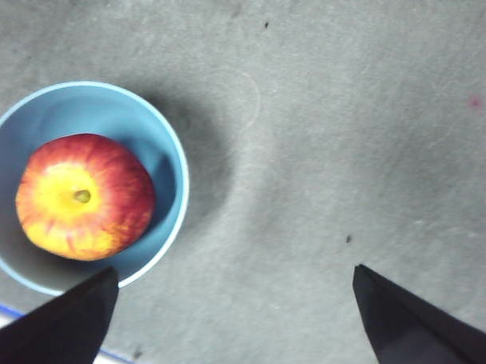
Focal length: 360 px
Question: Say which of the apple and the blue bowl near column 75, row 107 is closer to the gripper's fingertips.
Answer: apple

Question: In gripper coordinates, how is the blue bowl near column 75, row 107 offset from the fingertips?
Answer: left 101 mm; up 39 mm; forward 126 mm

